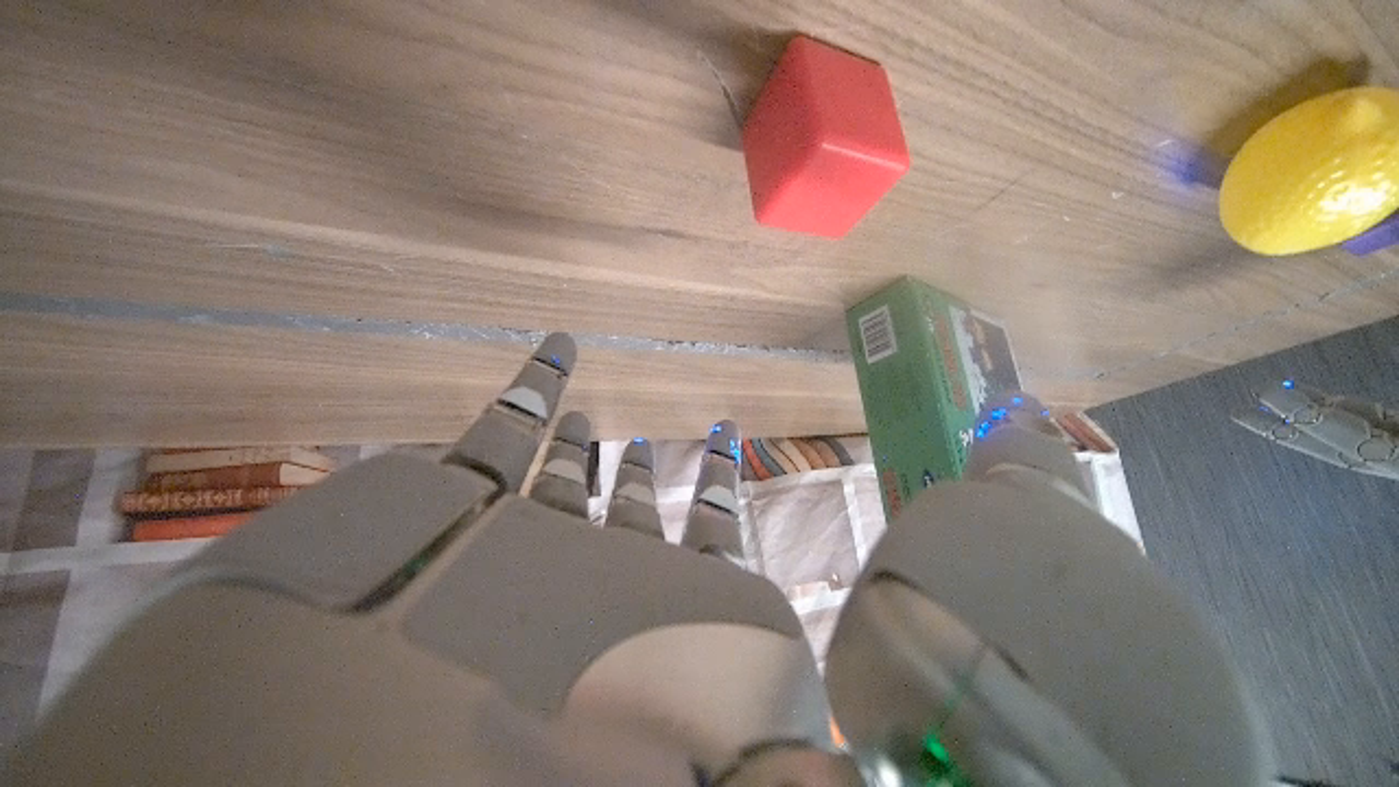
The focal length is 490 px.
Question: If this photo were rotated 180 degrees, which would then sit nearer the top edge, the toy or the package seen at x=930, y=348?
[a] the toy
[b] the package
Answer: [b] the package

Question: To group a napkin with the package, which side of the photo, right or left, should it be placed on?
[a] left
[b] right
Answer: [b] right

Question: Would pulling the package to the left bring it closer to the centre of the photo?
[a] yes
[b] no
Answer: [a] yes

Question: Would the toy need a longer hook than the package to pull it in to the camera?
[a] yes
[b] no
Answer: [b] no

